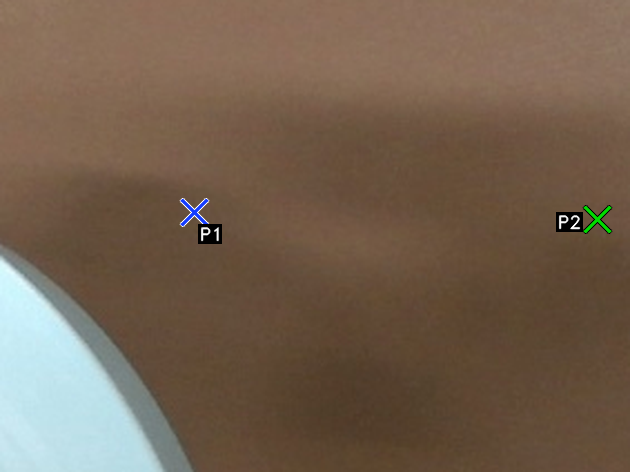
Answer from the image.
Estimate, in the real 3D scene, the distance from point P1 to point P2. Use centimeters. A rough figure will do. 14 cm
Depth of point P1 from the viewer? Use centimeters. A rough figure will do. 32 cm
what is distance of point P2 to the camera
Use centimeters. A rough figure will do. 28 cm
